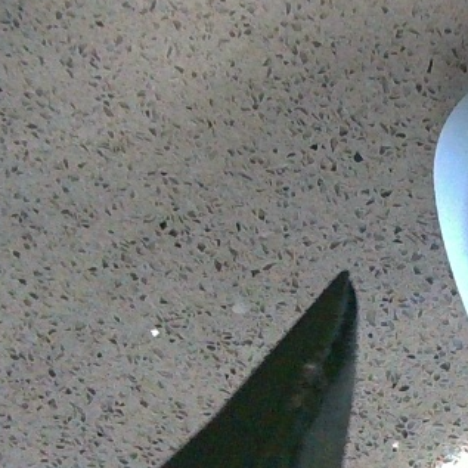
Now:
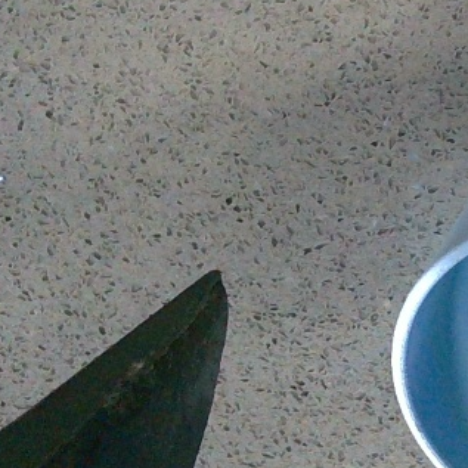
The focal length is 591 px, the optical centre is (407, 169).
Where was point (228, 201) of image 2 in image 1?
[162, 225]
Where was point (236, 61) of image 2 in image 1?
[149, 68]
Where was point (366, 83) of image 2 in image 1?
[297, 78]
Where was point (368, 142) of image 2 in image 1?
[307, 146]
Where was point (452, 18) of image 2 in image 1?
out of view
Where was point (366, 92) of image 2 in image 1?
[298, 88]
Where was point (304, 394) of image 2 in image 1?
hidden
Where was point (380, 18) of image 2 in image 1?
[303, 0]
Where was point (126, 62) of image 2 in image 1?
[29, 82]
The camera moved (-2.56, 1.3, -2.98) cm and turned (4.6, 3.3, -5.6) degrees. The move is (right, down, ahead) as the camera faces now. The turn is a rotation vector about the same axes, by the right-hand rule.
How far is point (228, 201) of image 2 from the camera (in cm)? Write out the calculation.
Same point in image 1: (162, 225)
Lens distortion: small
Corrected for the turn = (162, 225) rotated by (-4.6, -3.3, 5.6) degrees = (112, 249)
Disparity in x = 112 - 228 = -116 px
Pixels from centre = 112 - 407 = -295 px
Depth = (focal length × move right - pixels from centre × move ahead) / disparity = (591 × (-2.56) - (-295) × (-2.98)) / (-116) = (-1512.96 - 879.1) / (-116) = -2392.06 / (-116) = 20.6 cm
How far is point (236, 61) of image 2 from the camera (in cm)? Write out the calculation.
Same point in image 1: (149, 68)
Lens distortion: small
Corrected for the turn = (149, 68) rotated by (-4.6, -3.3, 5.6) degrees = (120, 88)
Disparity in x = 120 - 236 = -116 px
Pixels from centre = 120 - 407 = -287 px
Depth = (focal length × move right - pixels from centre × move ahead) / disparity = (591 × (-2.56) - (-287) × (-2.98)) / (-116) = (-1512.96 - 855.26) / (-116) = -2368.22 / (-116) = 20.4 cm
